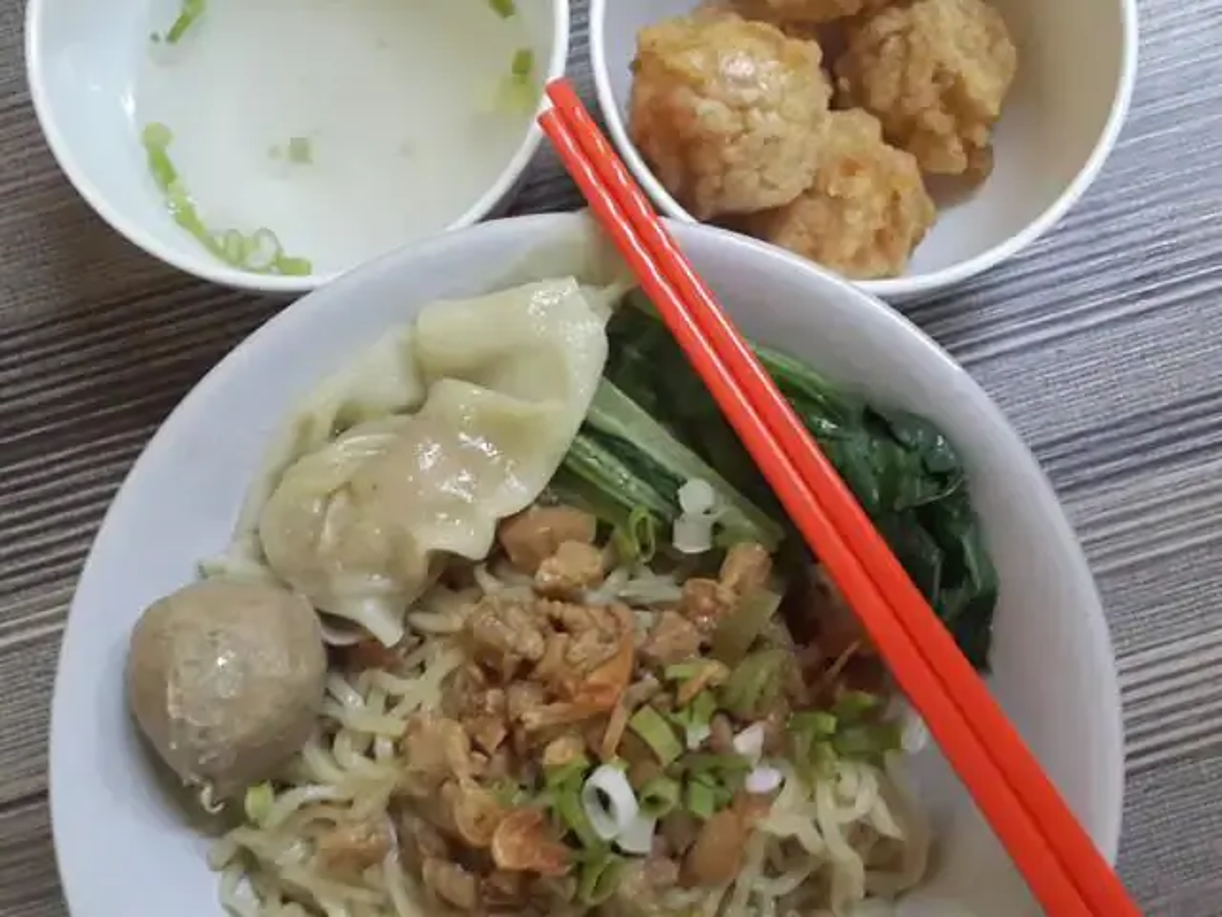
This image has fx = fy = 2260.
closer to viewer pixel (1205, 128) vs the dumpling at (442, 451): the dumpling at (442, 451)
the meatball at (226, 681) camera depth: 14.8 inches
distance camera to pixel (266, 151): 17.8 inches
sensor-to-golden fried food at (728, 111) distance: 16.0 inches
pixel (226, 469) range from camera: 15.6 inches
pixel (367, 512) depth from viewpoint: 15.4 inches
